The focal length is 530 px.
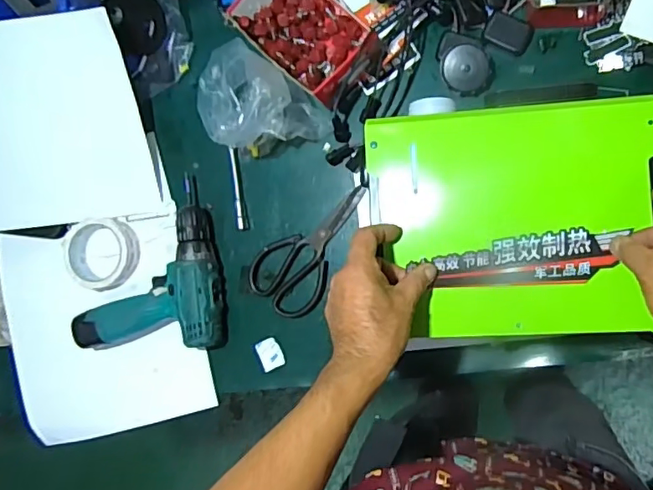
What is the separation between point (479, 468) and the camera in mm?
414

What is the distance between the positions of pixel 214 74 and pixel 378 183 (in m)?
0.30

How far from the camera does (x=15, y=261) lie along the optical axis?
83.7cm

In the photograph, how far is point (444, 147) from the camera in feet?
1.83

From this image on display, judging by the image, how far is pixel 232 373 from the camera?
74.8cm

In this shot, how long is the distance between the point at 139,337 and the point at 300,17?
484mm

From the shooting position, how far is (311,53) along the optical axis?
710 millimetres

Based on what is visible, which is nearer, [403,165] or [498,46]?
[403,165]

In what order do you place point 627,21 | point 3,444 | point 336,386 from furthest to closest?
point 3,444 → point 627,21 → point 336,386

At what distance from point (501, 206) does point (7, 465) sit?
163.6 centimetres

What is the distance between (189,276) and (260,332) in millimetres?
118

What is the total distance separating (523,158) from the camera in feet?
1.75

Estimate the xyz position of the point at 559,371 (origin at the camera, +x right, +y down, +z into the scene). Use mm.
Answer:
(547, 295, 1174)

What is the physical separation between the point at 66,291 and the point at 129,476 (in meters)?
1.01

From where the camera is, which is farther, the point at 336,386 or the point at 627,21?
the point at 627,21

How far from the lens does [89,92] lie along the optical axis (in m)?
0.82

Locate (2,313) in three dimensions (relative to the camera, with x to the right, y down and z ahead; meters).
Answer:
(-0.444, 0.094, 0.839)

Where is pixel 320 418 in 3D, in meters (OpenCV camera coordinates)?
(-0.001, 0.135, 0.426)

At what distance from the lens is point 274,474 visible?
1.307 ft

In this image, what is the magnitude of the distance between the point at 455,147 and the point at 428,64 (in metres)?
0.19

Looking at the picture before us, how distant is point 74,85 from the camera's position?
81.9 cm

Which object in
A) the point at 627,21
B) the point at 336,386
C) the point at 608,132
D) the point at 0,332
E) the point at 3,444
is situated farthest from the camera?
the point at 3,444

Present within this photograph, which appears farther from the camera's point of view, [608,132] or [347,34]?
[347,34]
